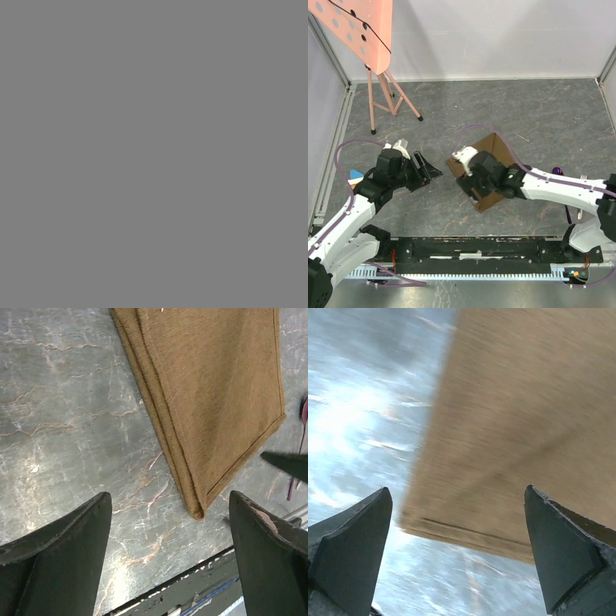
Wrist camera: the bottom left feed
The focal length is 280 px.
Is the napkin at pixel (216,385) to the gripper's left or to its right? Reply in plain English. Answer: With the gripper as reference, the napkin at pixel (216,385) sits to the right.
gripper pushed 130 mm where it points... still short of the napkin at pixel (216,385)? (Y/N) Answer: Y
